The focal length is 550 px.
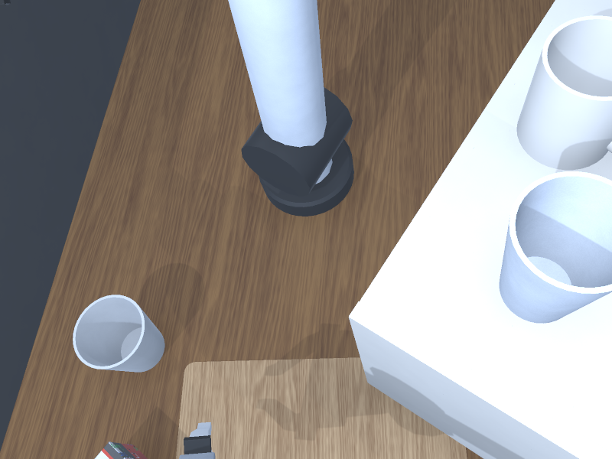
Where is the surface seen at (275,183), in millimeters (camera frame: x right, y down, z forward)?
(-39, -57, 683)

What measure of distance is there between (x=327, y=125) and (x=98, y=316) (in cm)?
34.3

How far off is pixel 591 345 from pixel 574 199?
0.100 meters

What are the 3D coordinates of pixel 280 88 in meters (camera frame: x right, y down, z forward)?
(-0.024, -0.132, 0.513)

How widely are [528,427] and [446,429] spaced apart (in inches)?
9.55

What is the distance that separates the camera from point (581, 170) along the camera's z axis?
39.0cm

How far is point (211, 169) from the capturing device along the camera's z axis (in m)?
0.772

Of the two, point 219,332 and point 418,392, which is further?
point 219,332

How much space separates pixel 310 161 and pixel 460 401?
1.060 ft

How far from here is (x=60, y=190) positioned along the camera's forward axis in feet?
3.226

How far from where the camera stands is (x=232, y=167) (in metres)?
0.768

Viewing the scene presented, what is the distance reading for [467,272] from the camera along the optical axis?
1.219ft

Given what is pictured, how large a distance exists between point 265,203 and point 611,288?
1.700 feet

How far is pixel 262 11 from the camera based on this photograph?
424 millimetres

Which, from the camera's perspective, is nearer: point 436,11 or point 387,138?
point 387,138

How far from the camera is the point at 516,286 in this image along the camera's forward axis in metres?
0.310

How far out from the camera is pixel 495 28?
0.800 m

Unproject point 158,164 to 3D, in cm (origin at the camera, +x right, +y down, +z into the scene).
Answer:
(-21.2, -9.3, 78.9)

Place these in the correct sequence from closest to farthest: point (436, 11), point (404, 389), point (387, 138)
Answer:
1. point (404, 389)
2. point (387, 138)
3. point (436, 11)

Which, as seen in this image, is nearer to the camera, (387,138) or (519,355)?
(519,355)

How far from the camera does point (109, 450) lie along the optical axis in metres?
0.569

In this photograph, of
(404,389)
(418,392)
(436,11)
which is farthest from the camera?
(436,11)

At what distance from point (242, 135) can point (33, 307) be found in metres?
0.475
